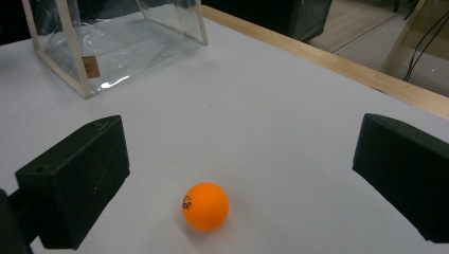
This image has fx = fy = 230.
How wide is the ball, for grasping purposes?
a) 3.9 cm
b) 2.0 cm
a
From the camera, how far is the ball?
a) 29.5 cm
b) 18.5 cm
b
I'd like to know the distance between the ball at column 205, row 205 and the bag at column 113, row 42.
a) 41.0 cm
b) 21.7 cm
a
